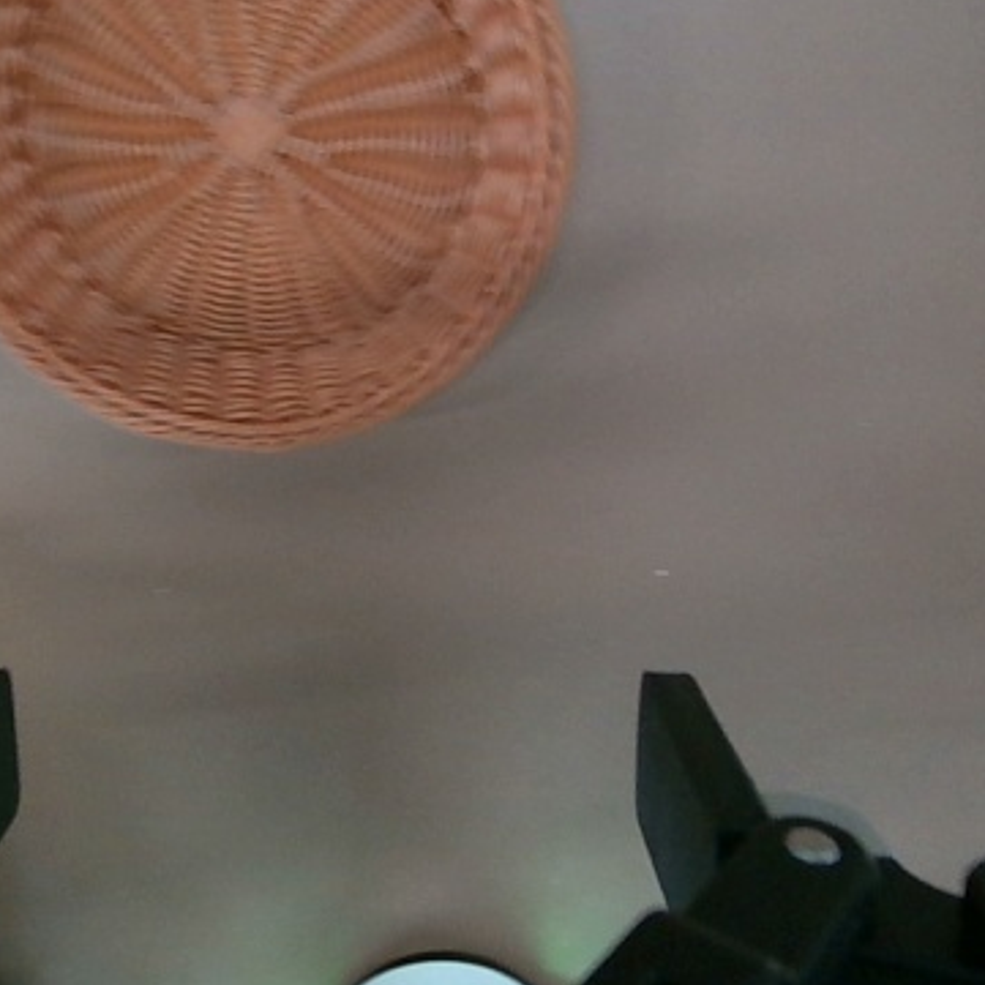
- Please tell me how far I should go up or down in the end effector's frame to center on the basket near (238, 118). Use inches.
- Up 4.1 in.
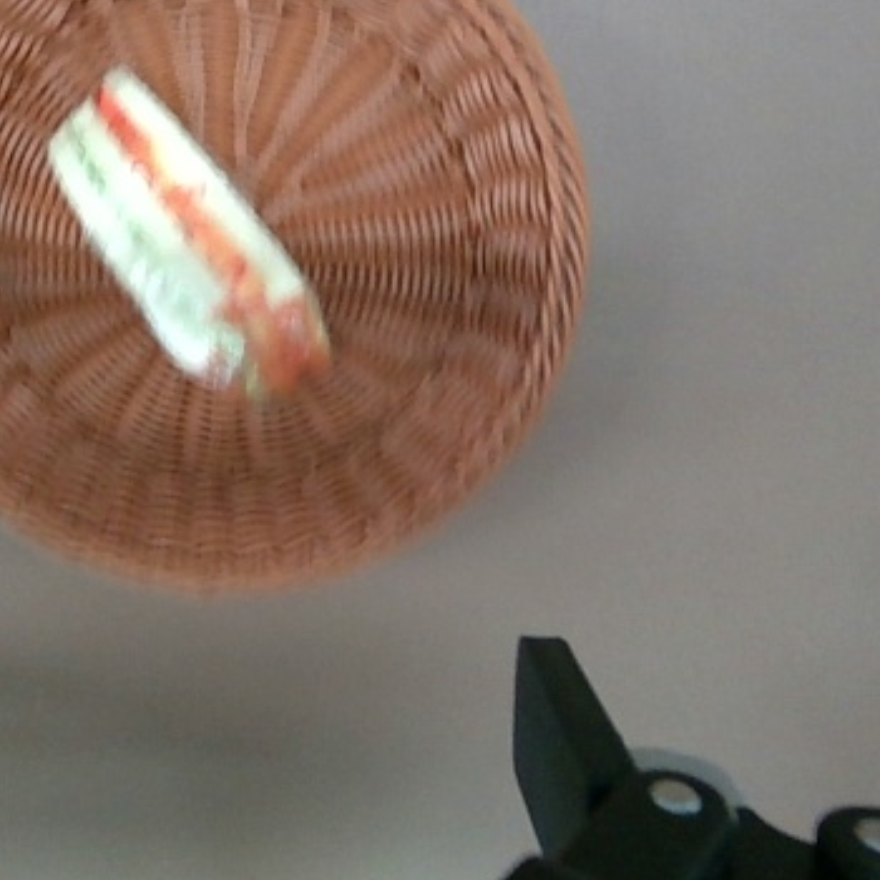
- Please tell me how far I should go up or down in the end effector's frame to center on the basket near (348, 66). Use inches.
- Up 4.8 in.
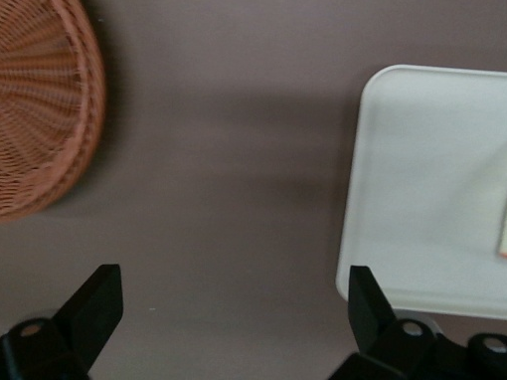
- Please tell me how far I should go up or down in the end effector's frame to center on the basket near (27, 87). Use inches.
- Up 2.9 in.
